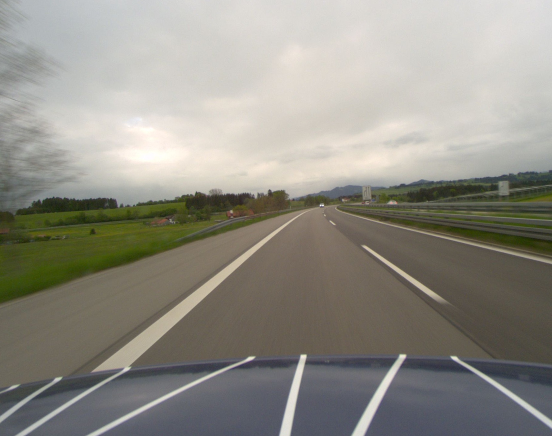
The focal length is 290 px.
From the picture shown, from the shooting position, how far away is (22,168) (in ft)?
36.9

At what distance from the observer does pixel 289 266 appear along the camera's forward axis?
8057 mm

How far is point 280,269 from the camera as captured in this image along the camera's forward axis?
7.69 m

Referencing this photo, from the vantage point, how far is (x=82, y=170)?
12982 millimetres

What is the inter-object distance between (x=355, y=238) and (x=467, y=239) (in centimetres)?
452

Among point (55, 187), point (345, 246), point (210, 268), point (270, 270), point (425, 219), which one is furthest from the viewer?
point (425, 219)

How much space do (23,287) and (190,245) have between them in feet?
23.4

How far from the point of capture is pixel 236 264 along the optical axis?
28.4ft

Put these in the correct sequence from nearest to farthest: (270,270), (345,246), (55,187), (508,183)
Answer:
(270,270) < (345,246) < (55,187) < (508,183)

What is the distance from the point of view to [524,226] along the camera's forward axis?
8.50 metres

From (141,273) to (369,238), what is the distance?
9.33 metres

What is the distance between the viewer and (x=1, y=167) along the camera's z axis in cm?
1087

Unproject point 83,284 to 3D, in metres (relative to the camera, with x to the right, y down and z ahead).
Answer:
(-4.33, 1.51, 7.25)

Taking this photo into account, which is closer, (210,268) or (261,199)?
(210,268)

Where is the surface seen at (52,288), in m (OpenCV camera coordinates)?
(-4.54, 1.45, 6.60)

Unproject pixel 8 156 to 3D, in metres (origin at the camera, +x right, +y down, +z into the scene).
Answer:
(-9.51, -2.24, 11.55)

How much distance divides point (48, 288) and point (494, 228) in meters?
12.7

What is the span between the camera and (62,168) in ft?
43.4

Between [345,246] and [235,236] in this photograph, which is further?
[235,236]

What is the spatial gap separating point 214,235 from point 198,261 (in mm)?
7517

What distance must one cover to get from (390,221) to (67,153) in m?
20.1

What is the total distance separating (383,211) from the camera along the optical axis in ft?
93.7

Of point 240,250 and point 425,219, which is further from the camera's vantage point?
point 425,219
